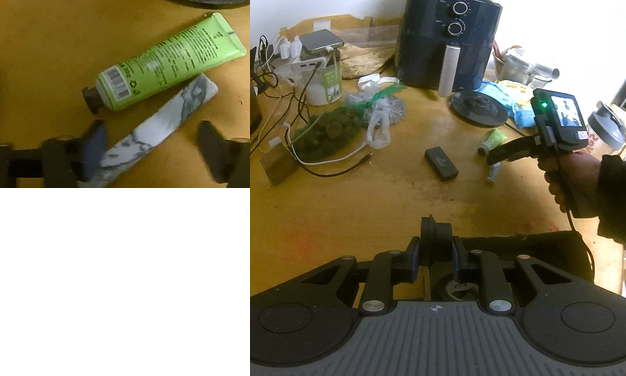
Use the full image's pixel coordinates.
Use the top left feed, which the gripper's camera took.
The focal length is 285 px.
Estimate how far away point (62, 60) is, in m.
0.196
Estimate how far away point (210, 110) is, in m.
0.178
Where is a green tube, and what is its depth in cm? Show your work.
Pixel: (167, 60)
Edges: (153, 46), (171, 87)
Size in pixels = sqrt((171 - 153)^2 + (87 - 46)^2) = 45 px
Real size: about 2.8 cm
Distance from the camera = focal length * real size / size in pixels = 285 * 2.8 / 45 = 17.7 cm
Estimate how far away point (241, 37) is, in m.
0.204
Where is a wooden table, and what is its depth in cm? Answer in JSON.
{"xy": [64, 7], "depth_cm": 21.9}
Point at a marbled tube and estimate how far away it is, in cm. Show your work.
Pixel: (156, 137)
Edges: (137, 126), (155, 147)
Size in pixels = sqrt((155 - 137)^2 + (147 - 126)^2) = 28 px
Real size: about 1.6 cm
Distance from the camera = focal length * real size / size in pixels = 285 * 1.6 / 28 = 16.3 cm
